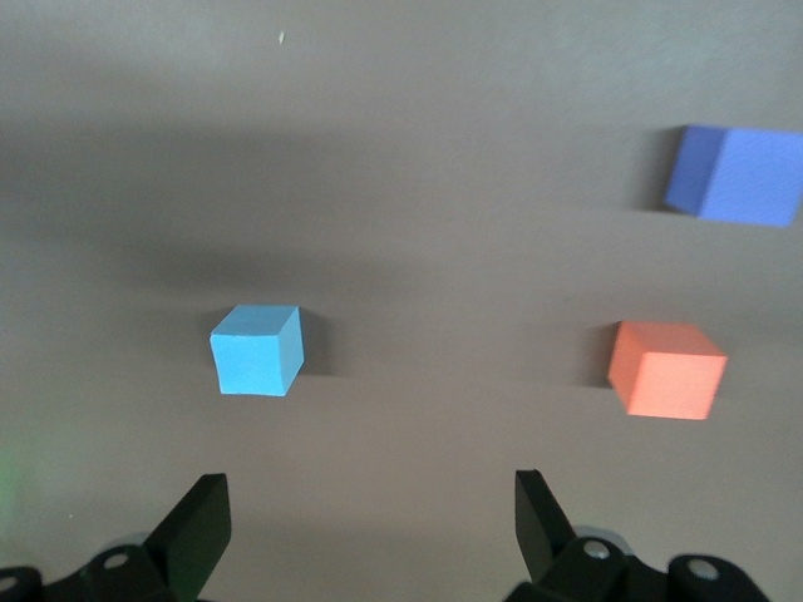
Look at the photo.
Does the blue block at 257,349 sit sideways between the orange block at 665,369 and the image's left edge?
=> yes
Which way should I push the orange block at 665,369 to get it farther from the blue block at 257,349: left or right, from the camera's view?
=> right
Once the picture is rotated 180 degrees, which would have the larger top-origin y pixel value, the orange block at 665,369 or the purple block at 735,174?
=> the purple block
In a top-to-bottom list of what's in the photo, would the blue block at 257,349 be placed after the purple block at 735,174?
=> yes
